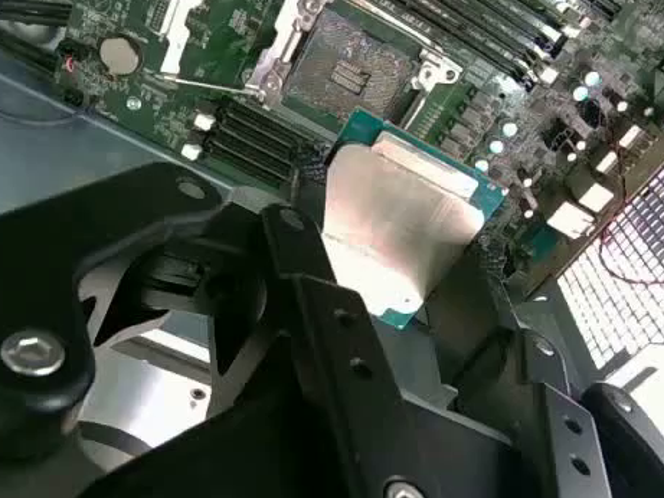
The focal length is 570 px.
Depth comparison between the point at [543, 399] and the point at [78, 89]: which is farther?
point at [78, 89]
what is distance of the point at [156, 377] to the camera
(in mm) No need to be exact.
413
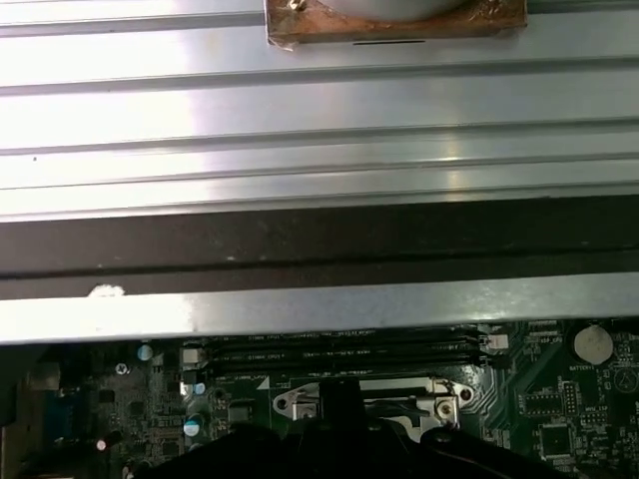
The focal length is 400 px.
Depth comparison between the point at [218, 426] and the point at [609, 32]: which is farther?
point at [609, 32]
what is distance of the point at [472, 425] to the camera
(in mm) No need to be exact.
201
